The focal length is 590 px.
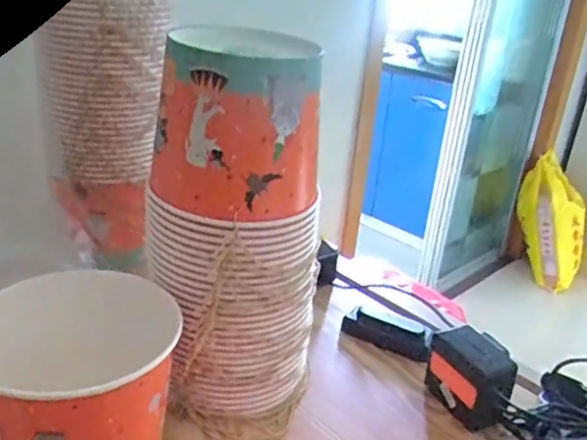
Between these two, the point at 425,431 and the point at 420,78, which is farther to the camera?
the point at 420,78

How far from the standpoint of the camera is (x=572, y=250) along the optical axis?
2516 millimetres

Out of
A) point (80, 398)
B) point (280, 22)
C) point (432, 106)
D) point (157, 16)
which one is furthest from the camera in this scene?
point (432, 106)

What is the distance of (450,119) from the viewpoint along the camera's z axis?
2307mm

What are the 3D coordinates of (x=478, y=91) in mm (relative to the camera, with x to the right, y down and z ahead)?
(739, -513, 2370)

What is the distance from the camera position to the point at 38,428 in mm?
413

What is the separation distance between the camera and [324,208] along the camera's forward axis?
1.734m

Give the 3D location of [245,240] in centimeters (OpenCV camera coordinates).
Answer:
(-4.0, 1.7, 49.0)

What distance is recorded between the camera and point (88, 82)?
0.686 meters

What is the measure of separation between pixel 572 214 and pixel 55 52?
2254 mm

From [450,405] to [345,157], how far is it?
1072 millimetres

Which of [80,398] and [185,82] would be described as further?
[185,82]

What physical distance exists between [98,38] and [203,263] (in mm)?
324

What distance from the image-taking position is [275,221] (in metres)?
0.504

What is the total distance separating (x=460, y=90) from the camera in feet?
7.400

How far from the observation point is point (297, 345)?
0.584m

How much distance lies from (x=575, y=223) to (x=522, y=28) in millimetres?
834

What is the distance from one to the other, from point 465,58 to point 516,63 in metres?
0.519

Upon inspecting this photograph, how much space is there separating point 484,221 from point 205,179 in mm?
2193

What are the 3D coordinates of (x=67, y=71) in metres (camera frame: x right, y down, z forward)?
(-0.258, -0.170, 0.675)

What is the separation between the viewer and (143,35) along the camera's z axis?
69.1 centimetres

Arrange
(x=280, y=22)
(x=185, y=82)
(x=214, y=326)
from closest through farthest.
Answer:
(x=185, y=82), (x=214, y=326), (x=280, y=22)

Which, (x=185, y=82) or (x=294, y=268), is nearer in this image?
(x=185, y=82)
